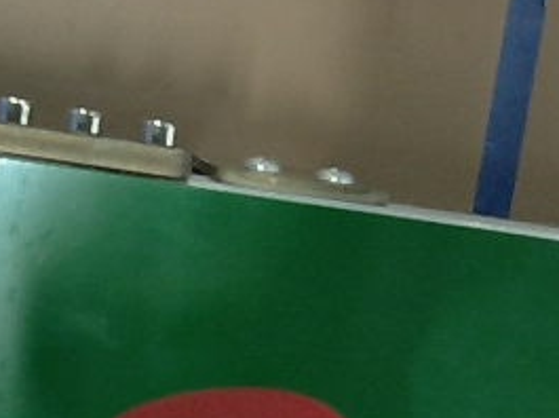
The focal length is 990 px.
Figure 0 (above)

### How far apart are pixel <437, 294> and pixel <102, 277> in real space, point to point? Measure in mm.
69

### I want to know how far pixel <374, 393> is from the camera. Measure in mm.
209

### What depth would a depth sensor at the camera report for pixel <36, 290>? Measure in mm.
196

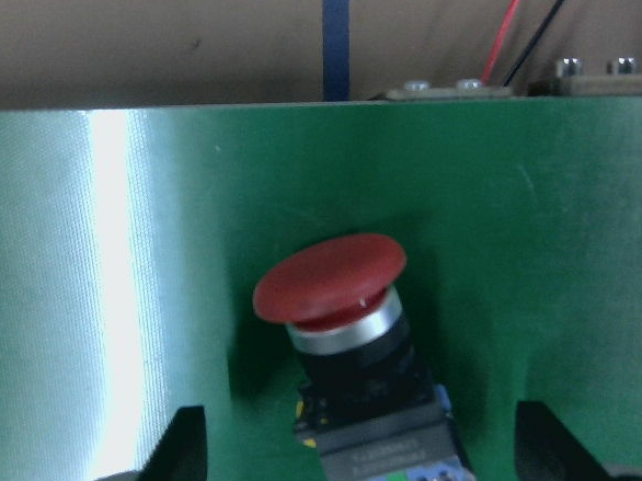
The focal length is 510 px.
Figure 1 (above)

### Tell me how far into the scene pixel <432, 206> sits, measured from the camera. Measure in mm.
142

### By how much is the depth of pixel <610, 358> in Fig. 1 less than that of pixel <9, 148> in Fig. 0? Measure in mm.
41

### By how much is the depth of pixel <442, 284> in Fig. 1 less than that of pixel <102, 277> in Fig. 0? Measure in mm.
50

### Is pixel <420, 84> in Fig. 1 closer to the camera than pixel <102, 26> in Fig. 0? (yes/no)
Yes.

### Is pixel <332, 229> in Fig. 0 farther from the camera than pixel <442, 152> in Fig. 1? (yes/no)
Yes.

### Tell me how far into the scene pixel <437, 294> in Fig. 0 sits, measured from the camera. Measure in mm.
208

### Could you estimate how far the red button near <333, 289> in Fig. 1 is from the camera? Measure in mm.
125

